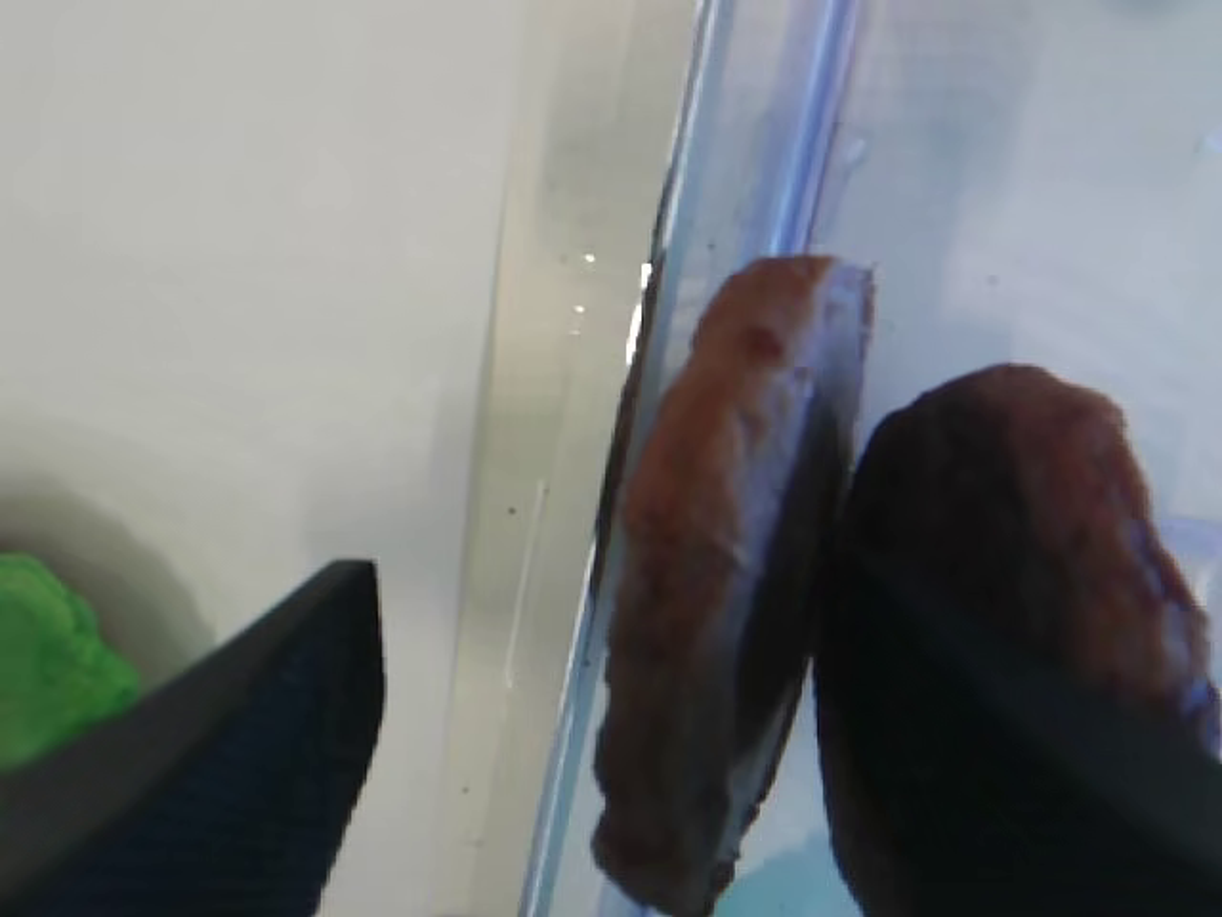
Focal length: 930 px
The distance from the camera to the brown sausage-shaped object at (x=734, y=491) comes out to 10 cm.
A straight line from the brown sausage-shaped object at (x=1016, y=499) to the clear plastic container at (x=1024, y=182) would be 9 cm long.
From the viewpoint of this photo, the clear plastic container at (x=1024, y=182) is 18 cm away.
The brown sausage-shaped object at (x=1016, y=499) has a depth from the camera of 12 cm.
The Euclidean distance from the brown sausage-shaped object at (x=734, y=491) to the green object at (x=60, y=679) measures 13 cm.
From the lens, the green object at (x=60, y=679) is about 16 cm away.
